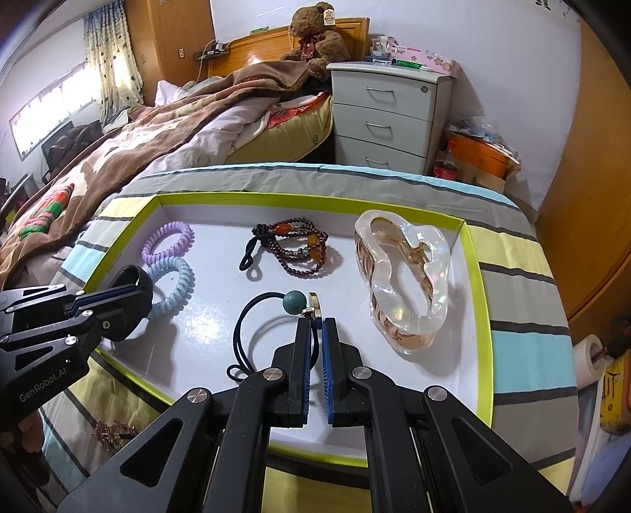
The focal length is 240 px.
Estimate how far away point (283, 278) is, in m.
0.165
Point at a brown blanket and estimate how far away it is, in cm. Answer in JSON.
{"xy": [178, 122], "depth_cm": 76.9}
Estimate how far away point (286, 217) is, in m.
0.187
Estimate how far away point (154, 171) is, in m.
0.449
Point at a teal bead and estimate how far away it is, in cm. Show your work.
Pixel: (294, 302)
Edge pixels: (282, 302), (306, 302)
Apparent size = 306 - 282 = 24 px
True size ≈ 1.3 cm
Distance = focal length · true size / apparent size = 240 · 1.3 / 24 = 13.0 cm
